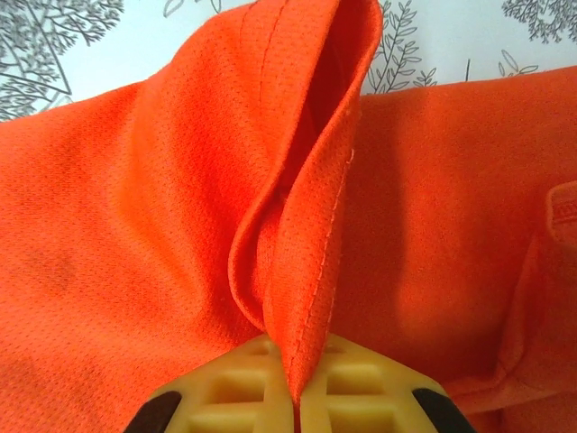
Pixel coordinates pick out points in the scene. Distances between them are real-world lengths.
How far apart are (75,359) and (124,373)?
0.042 ft

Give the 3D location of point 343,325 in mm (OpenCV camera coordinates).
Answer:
(17, 35, 114)

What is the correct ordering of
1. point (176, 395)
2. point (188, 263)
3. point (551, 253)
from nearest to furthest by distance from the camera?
point (176, 395), point (188, 263), point (551, 253)

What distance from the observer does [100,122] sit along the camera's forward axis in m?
0.098

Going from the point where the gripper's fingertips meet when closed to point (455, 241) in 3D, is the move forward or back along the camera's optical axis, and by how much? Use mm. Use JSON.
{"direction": "forward", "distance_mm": 32}

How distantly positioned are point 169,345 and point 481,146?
0.415 feet

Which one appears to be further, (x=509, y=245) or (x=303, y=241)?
(x=509, y=245)

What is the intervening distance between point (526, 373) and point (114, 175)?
0.479 ft

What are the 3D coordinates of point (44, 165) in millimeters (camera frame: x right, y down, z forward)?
(-67, -14, 94)

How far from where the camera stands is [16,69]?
0.377 ft

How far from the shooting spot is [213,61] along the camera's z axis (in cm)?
7.9

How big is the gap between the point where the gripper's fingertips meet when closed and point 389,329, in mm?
39

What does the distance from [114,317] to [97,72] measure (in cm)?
8.2

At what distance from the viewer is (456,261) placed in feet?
0.405

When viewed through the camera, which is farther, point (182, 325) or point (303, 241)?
point (182, 325)

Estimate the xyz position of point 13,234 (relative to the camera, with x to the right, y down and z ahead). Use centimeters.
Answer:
(-7.3, 0.5, 9.2)

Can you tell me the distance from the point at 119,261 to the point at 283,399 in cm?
6.0

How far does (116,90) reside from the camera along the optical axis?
0.101 metres

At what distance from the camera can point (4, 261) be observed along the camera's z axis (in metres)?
0.090

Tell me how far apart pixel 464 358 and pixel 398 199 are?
6.0 cm

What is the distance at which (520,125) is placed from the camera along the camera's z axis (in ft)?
0.441

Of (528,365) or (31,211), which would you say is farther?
(528,365)

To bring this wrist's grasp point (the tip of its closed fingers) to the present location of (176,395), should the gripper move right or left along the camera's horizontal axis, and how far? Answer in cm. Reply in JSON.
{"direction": "left", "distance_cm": 2.2}

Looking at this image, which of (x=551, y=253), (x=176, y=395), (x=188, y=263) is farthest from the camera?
(x=551, y=253)

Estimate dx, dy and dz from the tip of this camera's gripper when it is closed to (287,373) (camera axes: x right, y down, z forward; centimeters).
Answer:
(-0.2, -0.5, -2.6)

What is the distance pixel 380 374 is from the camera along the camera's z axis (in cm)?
6.8

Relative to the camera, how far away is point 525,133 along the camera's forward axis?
0.135 m
